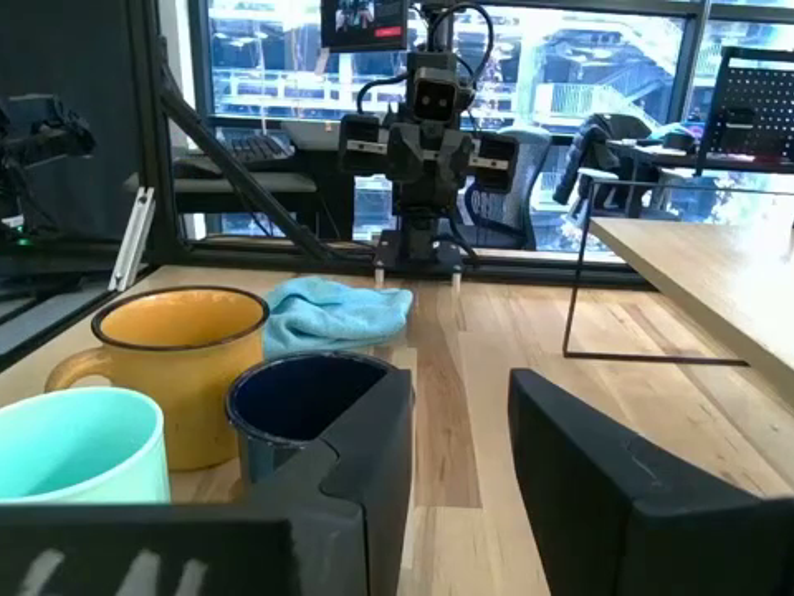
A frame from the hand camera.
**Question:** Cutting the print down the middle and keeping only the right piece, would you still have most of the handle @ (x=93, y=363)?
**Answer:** no

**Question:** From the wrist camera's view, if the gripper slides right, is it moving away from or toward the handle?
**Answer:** away from

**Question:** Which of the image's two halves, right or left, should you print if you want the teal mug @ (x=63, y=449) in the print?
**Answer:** left

